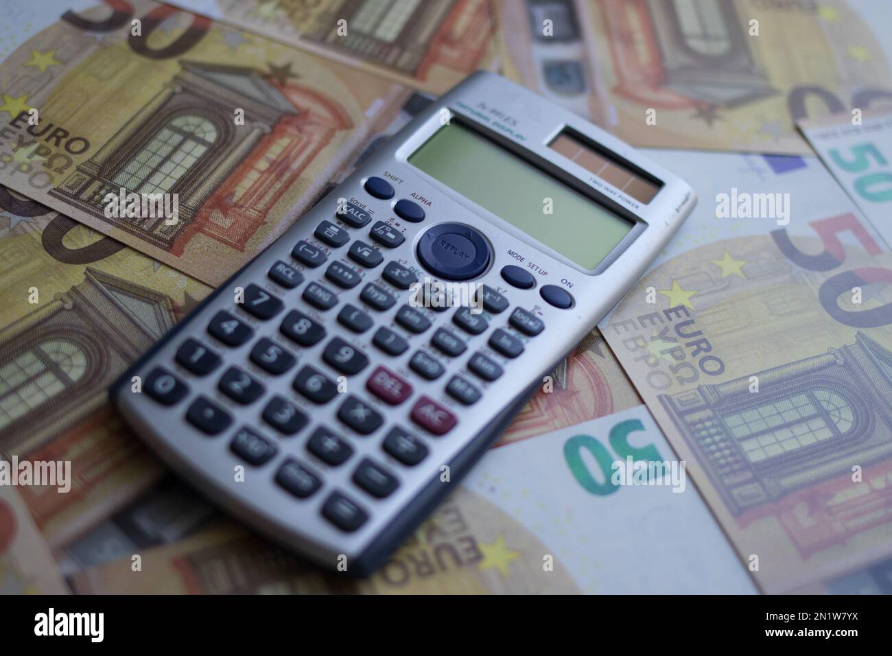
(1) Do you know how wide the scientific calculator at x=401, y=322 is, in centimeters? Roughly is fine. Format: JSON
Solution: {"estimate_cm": 8}
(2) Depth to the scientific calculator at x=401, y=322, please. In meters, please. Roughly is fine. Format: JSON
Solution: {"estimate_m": 0.35}
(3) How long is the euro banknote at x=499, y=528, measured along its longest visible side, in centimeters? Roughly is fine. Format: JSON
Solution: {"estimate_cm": 17}
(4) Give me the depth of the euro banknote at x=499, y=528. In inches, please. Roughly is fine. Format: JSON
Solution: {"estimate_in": 14}
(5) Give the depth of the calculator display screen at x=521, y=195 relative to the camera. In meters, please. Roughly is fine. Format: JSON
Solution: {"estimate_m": 0.38}
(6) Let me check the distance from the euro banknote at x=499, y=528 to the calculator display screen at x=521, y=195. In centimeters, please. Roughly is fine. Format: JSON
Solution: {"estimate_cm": 10}
